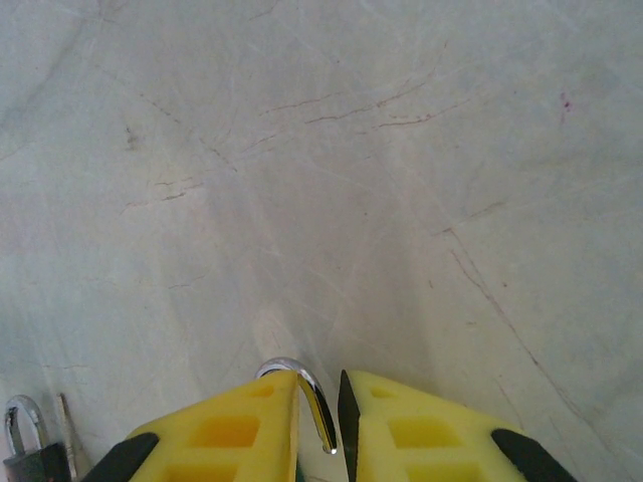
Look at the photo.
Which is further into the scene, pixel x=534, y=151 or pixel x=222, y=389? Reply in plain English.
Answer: Pixel x=222, y=389 is farther.
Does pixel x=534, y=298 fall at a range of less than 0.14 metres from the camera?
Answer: Yes
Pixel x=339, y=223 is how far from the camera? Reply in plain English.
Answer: Looks like 0.093 metres.
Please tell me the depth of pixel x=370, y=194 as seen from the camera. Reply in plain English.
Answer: It's about 0.089 metres away.
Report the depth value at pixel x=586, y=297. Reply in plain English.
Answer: Looks like 0.070 metres.
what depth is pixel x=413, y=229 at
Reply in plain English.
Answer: Its depth is about 0.084 metres.
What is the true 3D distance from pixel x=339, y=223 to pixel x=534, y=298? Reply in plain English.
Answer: Roughly 0.043 metres.
